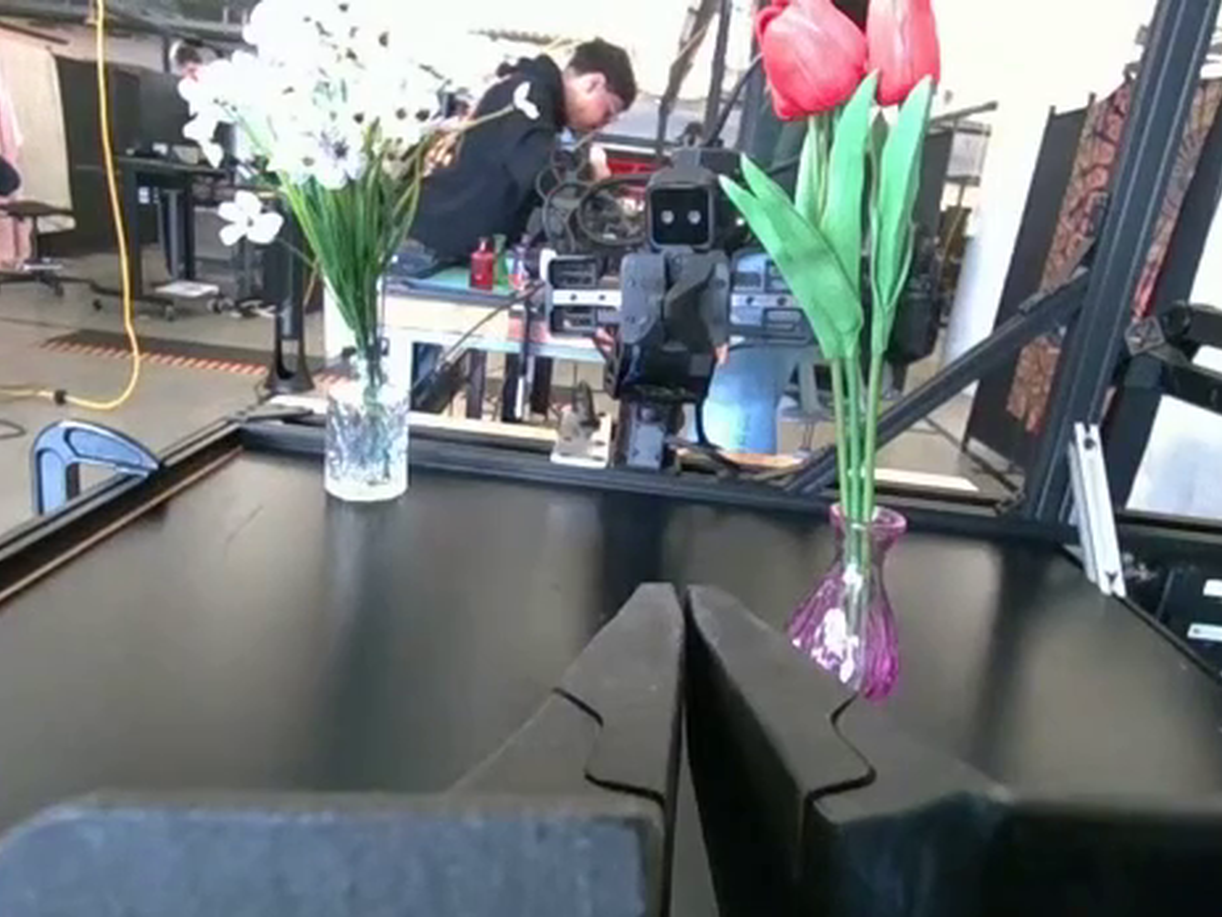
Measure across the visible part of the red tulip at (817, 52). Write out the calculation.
Actual size ≈ 3.9 cm
Opposite edges: (765, 64), (866, 42)
Size in pixels = √((866 − 765)² + (64 − 42)²) = 103 px
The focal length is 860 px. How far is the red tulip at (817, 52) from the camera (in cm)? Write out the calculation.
Distance = focal length × actual size / size in pixels = 860 × 3.9 / 103 = 32.6 cm
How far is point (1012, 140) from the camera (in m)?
4.158
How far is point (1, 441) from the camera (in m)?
3.266
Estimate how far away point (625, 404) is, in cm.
76.2
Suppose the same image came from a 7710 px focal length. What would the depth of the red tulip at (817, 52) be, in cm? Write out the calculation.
Distance = focal length × actual size / size in pixels = 7710 × 3.9 / 103 = 291.9 cm
